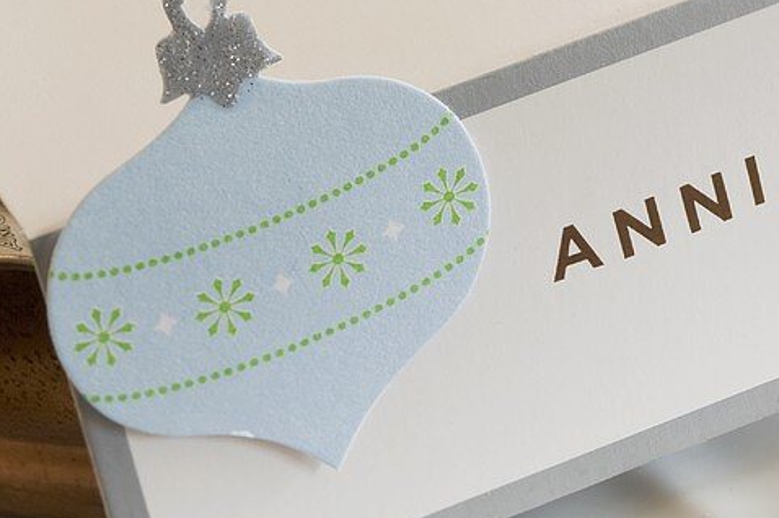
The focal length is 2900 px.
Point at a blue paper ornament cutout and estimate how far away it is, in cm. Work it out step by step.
Position in the image: (266, 245)
Endpoints: (110, 416), (409, 87)
Size in the image = sqrt((409 - 110)^2 + (416 - 87)^2) = 445 px
True size: about 3.8 cm
Depth = focal length * true size / size in the image = 2900 * 3.8 / 445 = 24.8 cm
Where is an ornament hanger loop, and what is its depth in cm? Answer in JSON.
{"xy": [209, 44], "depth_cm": 23.9}
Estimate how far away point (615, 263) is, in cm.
25.6
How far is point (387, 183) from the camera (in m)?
0.25
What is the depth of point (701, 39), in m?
0.26
